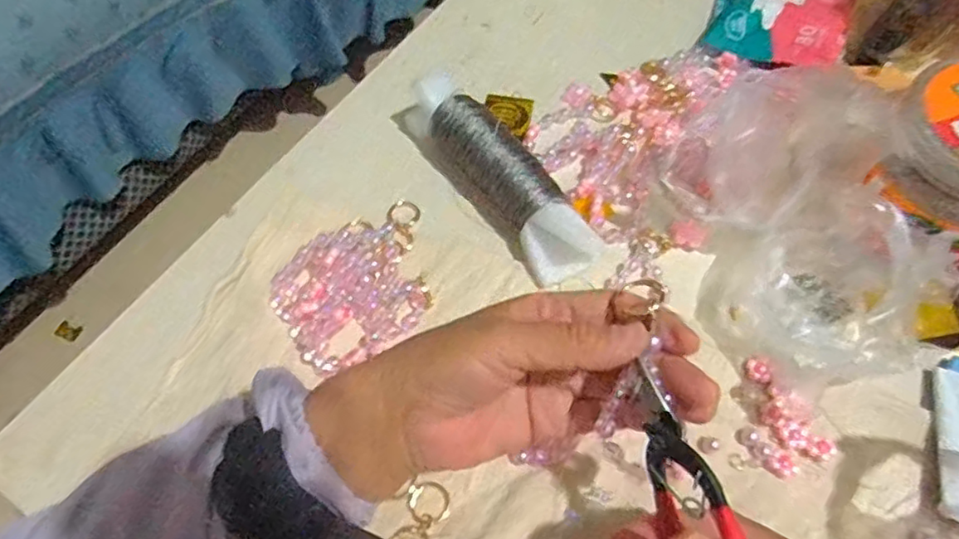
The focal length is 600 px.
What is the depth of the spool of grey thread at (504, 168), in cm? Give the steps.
Endpoints: (417, 81), (579, 274)
True size ≈ 17.5 cm
Apparent size = √((579 - 417)² + (274 - 81)²) = 252 px
Distance from the camera = focal length · true size / apparent size = 600 · 17.5 / 252 = 41.7 cm
